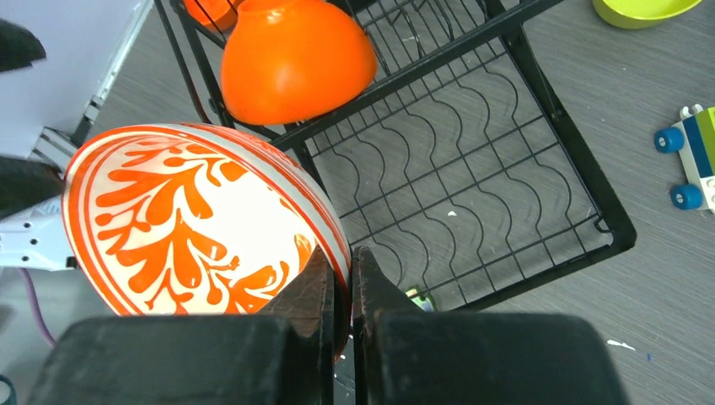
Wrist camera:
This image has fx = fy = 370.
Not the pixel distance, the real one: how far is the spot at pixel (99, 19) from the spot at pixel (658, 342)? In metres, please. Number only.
0.926
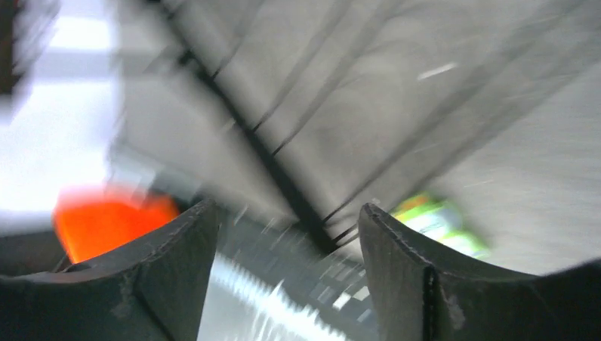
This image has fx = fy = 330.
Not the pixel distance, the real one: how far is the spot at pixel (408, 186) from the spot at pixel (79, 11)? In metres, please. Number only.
0.695
